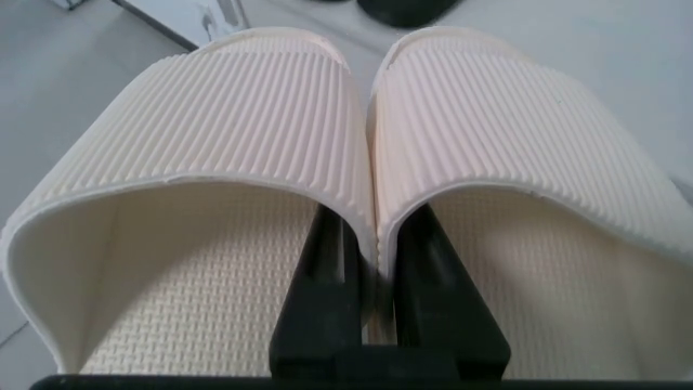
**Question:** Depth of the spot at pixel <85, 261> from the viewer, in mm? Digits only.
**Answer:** 117

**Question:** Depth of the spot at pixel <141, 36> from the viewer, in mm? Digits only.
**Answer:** 1562

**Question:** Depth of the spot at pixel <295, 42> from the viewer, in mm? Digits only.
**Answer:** 177

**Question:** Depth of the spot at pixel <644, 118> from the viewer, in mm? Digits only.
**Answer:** 222

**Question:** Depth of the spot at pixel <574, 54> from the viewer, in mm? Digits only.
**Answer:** 251

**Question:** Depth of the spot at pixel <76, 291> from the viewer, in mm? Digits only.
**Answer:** 116

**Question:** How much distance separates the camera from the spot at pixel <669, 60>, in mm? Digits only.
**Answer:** 245

